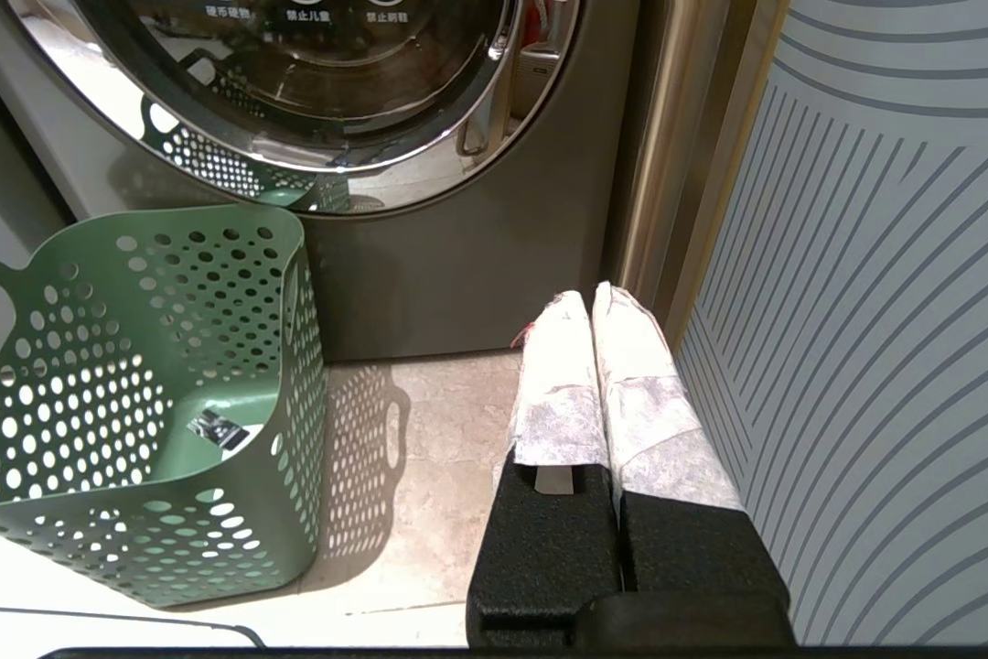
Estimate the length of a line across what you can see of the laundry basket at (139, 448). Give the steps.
True size ≈ 43.0 cm
Opposite edges: (139, 212), (139, 599)
Apparent size = 599 - 212 = 387 px
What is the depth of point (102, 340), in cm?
70.6
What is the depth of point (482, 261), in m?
0.816
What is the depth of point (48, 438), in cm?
60.4
